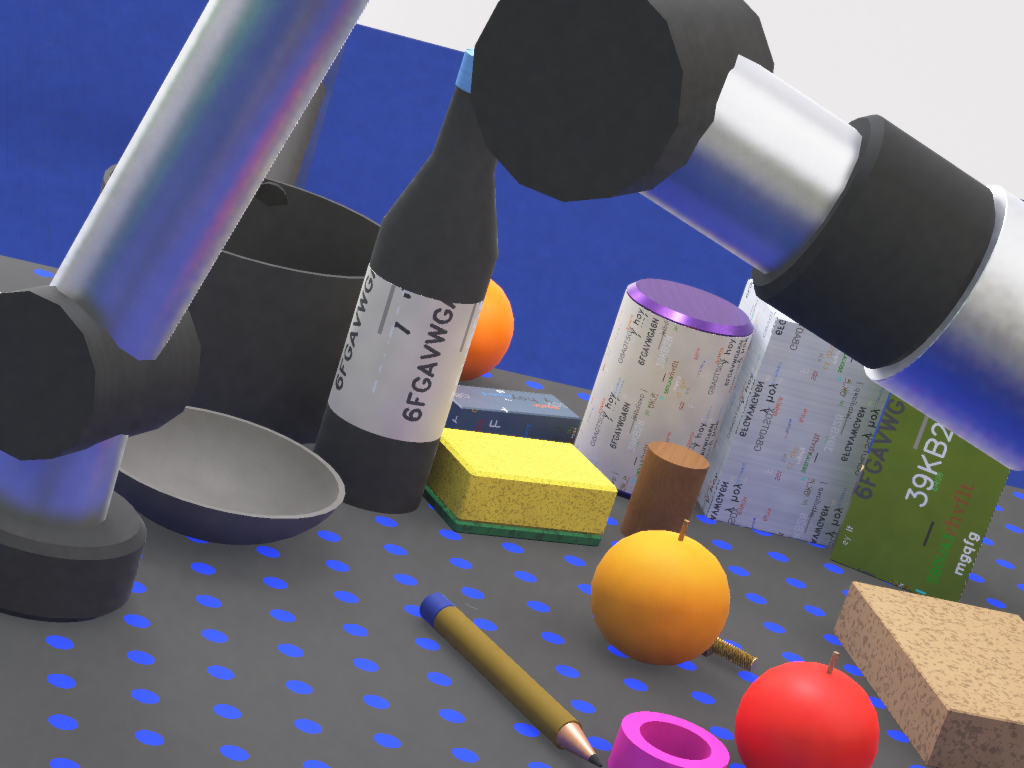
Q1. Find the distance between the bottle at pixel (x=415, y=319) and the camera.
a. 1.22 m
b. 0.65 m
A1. a.

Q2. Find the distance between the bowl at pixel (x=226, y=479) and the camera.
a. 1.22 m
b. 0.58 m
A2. a.

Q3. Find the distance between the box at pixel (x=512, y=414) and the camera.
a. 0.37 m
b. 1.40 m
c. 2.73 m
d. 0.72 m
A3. b.

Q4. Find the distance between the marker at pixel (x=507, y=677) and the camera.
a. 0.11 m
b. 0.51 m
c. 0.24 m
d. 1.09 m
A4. d.

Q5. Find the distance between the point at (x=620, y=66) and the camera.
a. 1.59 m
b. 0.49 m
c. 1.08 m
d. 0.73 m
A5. d.

